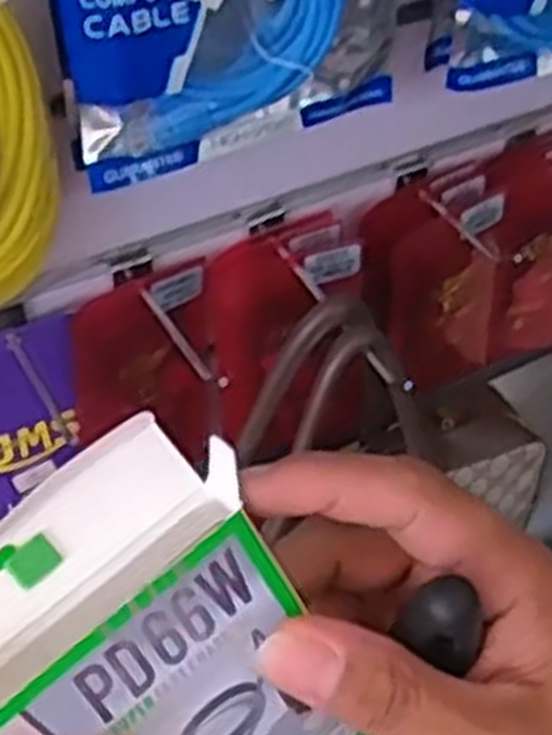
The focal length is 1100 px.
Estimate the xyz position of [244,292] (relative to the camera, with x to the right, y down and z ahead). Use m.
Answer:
(-0.018, -0.044, 0.652)

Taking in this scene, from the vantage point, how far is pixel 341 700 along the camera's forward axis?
0.268 metres

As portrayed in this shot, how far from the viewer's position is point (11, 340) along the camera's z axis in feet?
1.927

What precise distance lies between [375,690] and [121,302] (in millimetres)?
375

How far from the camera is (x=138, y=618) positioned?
0.257 metres

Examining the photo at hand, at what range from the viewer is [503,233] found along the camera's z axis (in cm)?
73.1

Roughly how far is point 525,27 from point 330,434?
1.000 feet

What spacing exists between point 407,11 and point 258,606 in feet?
1.362

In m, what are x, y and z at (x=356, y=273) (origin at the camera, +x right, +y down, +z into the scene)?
(0.049, -0.056, 0.652)

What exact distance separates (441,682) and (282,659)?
4.1cm

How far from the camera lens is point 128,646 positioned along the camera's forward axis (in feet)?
0.843

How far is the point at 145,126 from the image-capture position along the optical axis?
0.520 m

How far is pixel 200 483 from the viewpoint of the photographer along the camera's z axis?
28.2cm

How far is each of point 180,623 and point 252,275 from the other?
1.309ft

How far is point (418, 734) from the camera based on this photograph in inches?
10.58

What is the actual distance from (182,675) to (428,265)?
0.467m

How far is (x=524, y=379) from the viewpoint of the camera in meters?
1.150

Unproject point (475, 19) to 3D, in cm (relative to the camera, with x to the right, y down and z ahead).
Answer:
(10.2, -17.9, 55.8)
